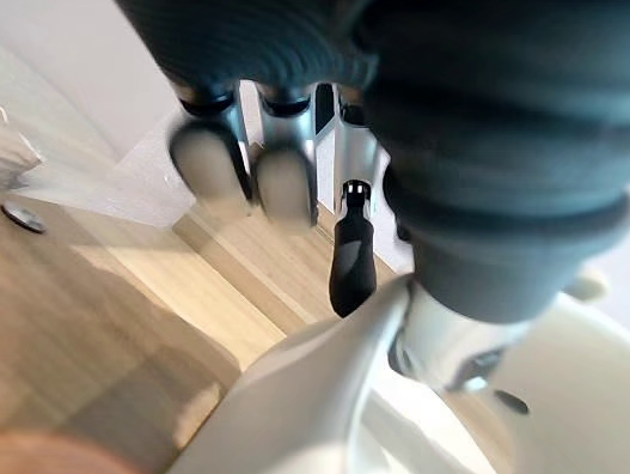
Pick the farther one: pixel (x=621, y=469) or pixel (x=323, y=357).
pixel (x=621, y=469)
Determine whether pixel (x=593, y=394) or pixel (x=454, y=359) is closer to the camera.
pixel (x=454, y=359)
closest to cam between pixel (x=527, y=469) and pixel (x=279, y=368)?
pixel (x=279, y=368)
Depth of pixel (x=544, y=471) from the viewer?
approximately 5.3 in
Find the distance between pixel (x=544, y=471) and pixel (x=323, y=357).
approximately 4.7 in
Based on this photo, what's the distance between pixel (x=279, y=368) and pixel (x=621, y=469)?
approximately 5.2 in
